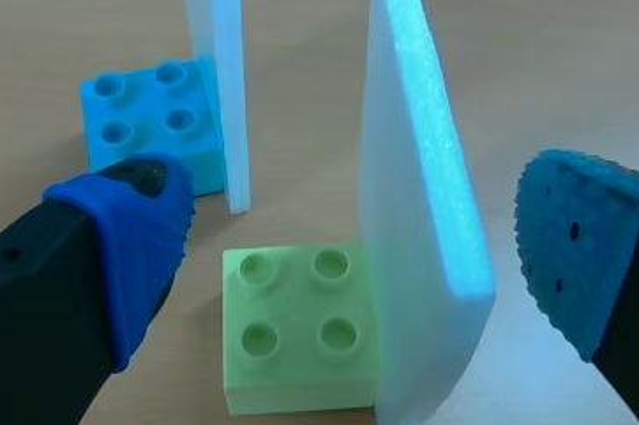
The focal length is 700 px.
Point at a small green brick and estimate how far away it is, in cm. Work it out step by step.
Pixel: (300, 323)
Edge pixels: (297, 246), (302, 410)
Size in pixels = sqrt((302 - 297)^2 + (410 - 246)^2) = 164 px
Physical size: about 3.4 cm
Depth = focal length * physical size / size in pixels = 700 * 3.4 / 164 = 14.5 cm
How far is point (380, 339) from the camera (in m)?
0.135
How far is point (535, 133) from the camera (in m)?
0.203
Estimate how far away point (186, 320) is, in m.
0.164
